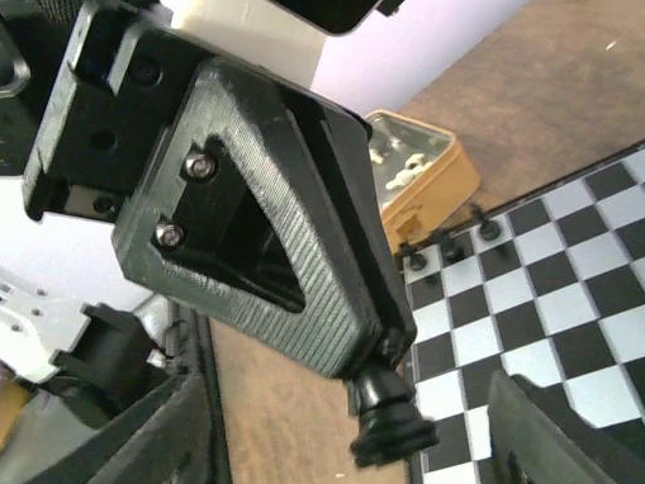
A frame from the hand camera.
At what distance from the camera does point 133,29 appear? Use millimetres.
~117mm
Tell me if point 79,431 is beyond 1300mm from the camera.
no
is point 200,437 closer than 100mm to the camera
yes
